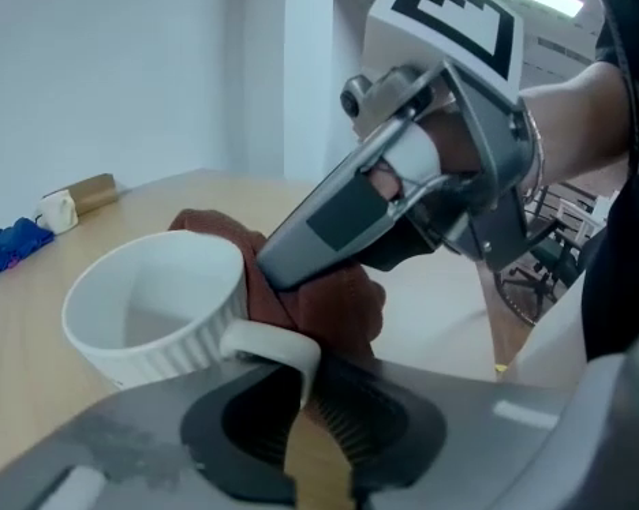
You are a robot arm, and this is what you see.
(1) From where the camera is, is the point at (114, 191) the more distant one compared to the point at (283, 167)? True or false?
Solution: False
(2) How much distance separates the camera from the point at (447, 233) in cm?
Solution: 9.5 cm
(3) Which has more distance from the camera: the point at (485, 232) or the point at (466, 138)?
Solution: The point at (485, 232)
